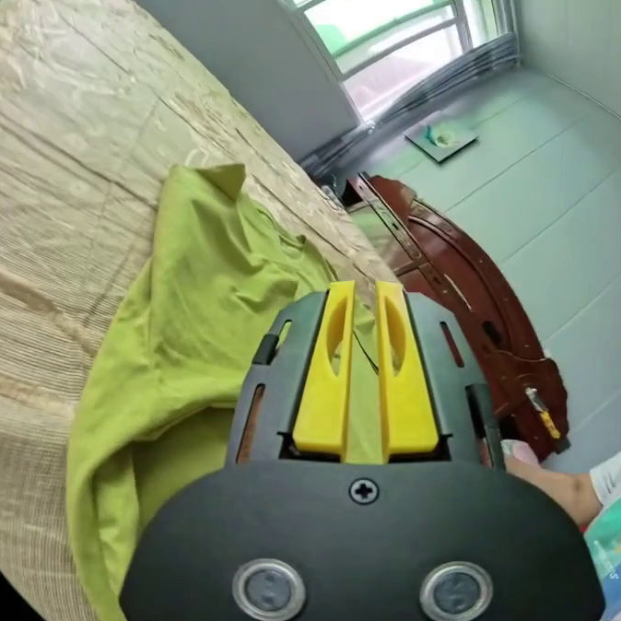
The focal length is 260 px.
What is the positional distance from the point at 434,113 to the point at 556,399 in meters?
3.452

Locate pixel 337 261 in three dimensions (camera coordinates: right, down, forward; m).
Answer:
(0.116, -0.216, 1.115)

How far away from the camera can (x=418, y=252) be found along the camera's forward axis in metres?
1.912

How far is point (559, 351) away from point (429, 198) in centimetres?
187.4

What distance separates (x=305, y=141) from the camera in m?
2.611

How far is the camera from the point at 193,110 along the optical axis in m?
0.651

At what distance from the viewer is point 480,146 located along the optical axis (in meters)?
2.003

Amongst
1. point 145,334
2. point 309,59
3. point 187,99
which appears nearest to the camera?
point 145,334

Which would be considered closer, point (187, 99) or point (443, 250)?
point (187, 99)

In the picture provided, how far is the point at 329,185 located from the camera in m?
2.578

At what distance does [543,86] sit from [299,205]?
3.837 meters

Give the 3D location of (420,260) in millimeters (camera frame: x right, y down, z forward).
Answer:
(857, -393, 1872)

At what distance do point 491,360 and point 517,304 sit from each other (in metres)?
0.557

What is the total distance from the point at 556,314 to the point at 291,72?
3273 mm

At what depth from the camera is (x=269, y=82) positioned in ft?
6.355

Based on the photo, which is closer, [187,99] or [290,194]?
[187,99]

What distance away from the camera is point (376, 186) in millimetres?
2518

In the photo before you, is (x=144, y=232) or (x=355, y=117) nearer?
(x=144, y=232)

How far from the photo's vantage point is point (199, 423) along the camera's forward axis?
0.758 feet

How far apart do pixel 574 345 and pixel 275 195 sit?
223.3cm

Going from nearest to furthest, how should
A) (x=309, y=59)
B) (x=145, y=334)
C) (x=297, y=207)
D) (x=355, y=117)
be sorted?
(x=145, y=334) < (x=297, y=207) < (x=309, y=59) < (x=355, y=117)

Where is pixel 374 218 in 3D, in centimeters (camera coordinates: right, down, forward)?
(57.2, -84.6, 223.0)

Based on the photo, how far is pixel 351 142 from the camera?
266.7cm
